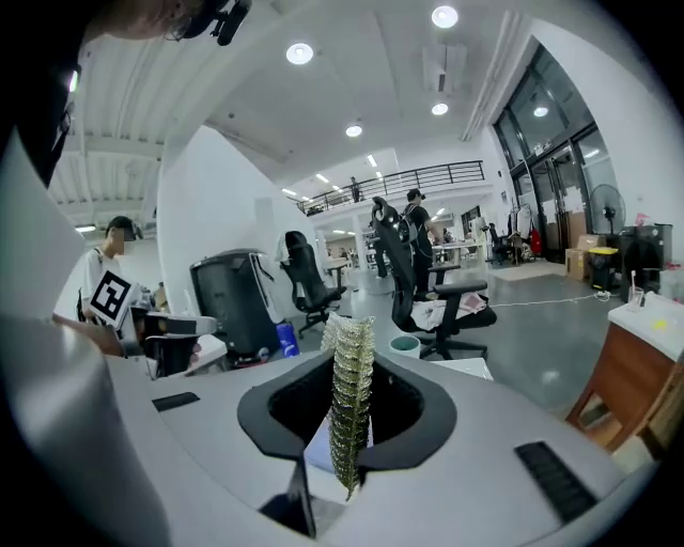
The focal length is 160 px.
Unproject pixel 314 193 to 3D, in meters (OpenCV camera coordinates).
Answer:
(-1.522, -3.311, 6.338)

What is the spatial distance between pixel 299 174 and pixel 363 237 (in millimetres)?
3697

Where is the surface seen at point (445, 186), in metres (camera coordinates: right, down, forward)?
(3.163, -2.884, 4.598)

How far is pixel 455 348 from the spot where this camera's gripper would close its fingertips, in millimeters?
1201

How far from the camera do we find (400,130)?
4248 mm

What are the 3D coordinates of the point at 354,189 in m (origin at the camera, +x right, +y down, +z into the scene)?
(0.132, -3.128, 5.713)

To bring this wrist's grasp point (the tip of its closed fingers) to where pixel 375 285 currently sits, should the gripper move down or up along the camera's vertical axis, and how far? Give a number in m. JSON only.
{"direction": "down", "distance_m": 0.257}

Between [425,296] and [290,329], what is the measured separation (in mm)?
850

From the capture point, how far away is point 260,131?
142.07 inches

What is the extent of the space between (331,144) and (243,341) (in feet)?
20.21

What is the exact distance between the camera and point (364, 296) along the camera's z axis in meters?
3.00

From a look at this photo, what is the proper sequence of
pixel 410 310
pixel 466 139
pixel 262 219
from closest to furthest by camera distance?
1. pixel 410 310
2. pixel 262 219
3. pixel 466 139

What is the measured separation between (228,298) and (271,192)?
269.3 cm

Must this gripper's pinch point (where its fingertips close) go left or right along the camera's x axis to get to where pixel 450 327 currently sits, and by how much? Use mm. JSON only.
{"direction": "right", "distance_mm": 488}

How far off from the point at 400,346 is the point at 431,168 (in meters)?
6.24

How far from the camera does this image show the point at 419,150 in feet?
15.30

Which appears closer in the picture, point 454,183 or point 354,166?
point 454,183

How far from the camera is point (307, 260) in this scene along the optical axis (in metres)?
1.50

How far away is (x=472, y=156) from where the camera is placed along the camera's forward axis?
406.6cm

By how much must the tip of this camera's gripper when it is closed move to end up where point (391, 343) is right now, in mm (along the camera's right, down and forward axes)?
(117, 139, 301)

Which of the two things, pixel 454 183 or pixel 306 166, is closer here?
pixel 454 183

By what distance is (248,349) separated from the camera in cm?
120.4

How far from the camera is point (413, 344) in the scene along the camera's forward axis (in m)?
0.40

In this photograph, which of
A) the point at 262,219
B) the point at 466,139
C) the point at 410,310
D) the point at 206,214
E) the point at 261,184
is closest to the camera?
the point at 410,310

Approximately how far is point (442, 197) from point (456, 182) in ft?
2.41

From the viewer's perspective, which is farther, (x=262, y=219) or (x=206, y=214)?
(x=262, y=219)

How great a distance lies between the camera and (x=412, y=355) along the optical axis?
35.5 cm
